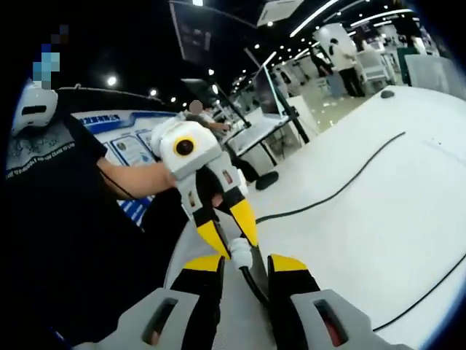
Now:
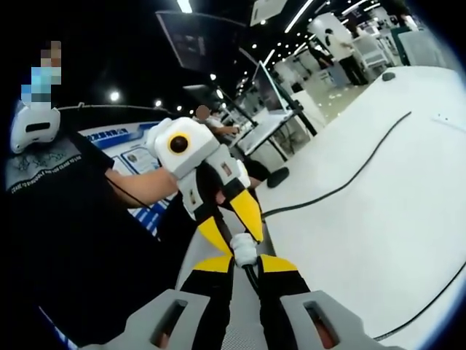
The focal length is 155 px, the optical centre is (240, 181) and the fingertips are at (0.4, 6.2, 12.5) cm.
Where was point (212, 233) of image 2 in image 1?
[211, 236]
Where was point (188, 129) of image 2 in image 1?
[195, 134]
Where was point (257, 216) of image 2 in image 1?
[253, 222]
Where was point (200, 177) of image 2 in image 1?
[200, 180]
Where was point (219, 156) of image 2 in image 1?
[221, 162]
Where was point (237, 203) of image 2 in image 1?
[236, 210]
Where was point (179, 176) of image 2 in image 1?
[179, 177]
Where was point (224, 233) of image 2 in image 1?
[222, 237]
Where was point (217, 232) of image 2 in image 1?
[216, 236]
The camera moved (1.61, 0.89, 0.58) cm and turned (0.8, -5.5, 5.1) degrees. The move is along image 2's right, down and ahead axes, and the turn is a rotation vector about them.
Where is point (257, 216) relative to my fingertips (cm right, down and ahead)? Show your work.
Match in image 1: (253, 222)
Lens distortion: small
With the camera's turn undone = (253, 222) rotated by (-0.8, 5.5, -5.1) degrees = (272, 223)
Disparity in x = 272 - 257 = 15 px
Pixels from centre = 272 - 240 = 32 px
Depth = (focal length * move right - pixels from centre * move ahead) / disparity = (155 * 1.61 - 32 * 0.58) / 15 = (249.55 - 18.56) / 15 = 230.99 / 15 = 15.4 cm
Right of the camera = (x - centre x) * depth / focal length = (257 - 240) * 15.4 / 155 = 1.7 cm
Down from the camera = (y - centre y) * depth / focal length = (216 - 181) * 15.4 / 155 = 3.5 cm
Offset = (right, down, depth) - fingertips = (1.7, 3.5, 15.4) - (0.4, 6.2, 12.5) = (1.3, -2.7, 2.9) cm
Between the fingers? no
